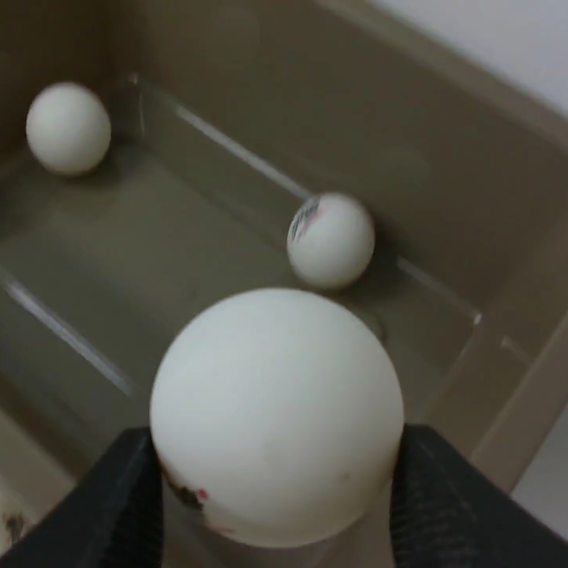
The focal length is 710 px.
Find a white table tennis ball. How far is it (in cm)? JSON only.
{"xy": [278, 401], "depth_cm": 9.6}
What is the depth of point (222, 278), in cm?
34.3
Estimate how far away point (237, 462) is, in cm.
9.4
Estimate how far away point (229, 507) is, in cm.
9.6
